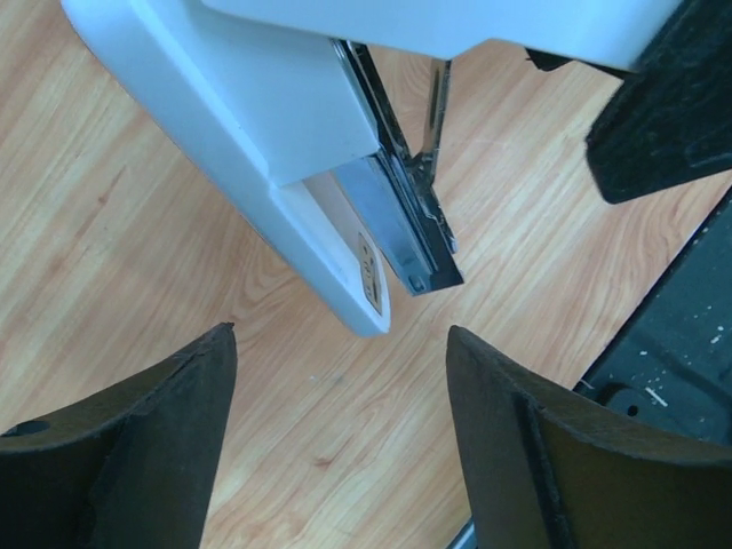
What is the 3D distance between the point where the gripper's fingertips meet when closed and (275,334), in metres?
0.10

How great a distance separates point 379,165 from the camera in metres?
0.10

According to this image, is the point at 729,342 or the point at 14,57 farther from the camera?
the point at 729,342

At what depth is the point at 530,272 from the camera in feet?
0.86

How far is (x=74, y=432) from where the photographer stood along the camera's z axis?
0.228 feet

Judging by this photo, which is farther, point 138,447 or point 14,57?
point 14,57

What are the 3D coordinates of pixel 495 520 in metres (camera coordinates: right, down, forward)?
(0.027, 0.051, 0.102)

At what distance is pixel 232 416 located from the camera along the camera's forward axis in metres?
0.25

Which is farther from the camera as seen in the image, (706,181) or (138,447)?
(706,181)

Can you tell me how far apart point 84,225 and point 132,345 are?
0.06 metres

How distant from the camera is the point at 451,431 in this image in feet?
0.87

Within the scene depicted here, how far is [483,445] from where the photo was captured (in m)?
0.11

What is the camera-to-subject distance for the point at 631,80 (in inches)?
2.57

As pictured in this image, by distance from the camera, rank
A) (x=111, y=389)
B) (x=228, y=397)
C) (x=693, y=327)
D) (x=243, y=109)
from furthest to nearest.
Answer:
(x=693, y=327), (x=228, y=397), (x=111, y=389), (x=243, y=109)

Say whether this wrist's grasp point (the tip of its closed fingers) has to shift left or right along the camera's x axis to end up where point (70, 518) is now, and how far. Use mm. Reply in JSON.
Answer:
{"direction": "left", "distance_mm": 28}

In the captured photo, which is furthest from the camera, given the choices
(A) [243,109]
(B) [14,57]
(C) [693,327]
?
(C) [693,327]

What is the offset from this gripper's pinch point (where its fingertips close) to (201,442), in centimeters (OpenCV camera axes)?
(-2.9, 1.9, -3.9)

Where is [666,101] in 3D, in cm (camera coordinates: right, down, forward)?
(3.7, -2.2, 6.3)

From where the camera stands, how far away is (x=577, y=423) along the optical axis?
8.0cm

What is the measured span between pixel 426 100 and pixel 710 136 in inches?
7.44

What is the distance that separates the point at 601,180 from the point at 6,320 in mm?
255

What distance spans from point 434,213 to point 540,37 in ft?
0.16

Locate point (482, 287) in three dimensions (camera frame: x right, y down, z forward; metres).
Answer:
(0.059, 0.007, 0.258)

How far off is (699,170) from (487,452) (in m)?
0.07

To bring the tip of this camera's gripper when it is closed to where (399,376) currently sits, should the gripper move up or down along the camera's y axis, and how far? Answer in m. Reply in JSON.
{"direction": "down", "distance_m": 0.034}

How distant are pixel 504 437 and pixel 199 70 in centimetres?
8.3

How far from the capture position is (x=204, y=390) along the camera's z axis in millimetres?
110
